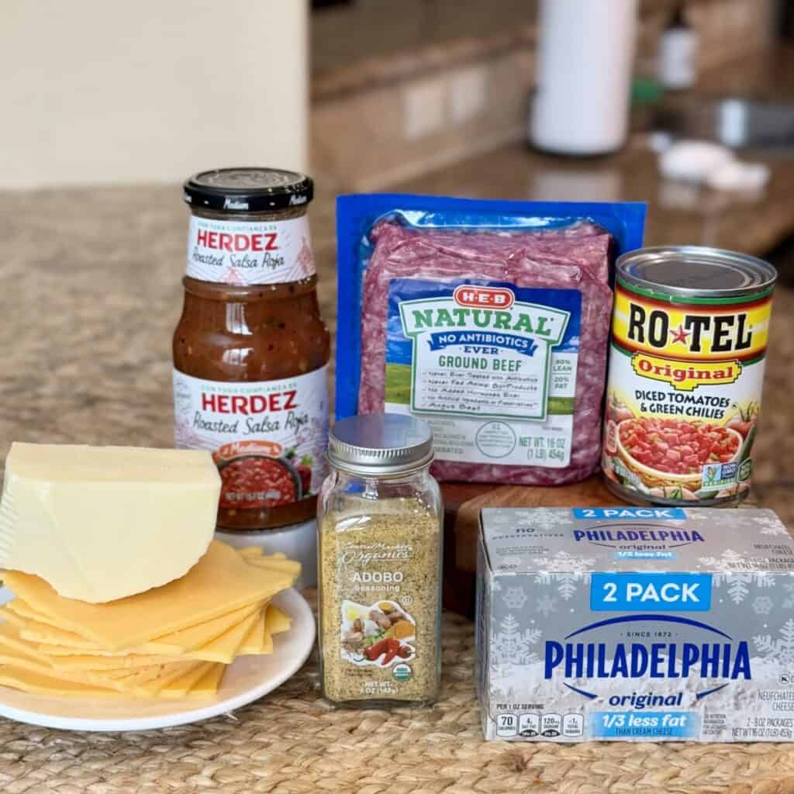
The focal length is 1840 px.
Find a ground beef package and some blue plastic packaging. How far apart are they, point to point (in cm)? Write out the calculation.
Ground beef package: pixel (482, 326), depth ≈ 80.3 cm
Blue plastic packaging: pixel (443, 218), depth ≈ 82.6 cm
Offset across the image ≈ 5.2 cm
Depth offset = 82.6 − 80.3 = 2.3 cm
Straight-line distance = √(offset across the image² + depth offset²) = √(5.2² + 2.3²) = 5.7 cm
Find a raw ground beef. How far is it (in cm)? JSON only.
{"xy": [519, 269], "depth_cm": 80.0}
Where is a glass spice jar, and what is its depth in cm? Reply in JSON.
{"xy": [379, 564], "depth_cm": 72.7}
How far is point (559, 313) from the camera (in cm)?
79.9
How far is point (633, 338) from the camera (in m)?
0.777
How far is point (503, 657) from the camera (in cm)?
71.6
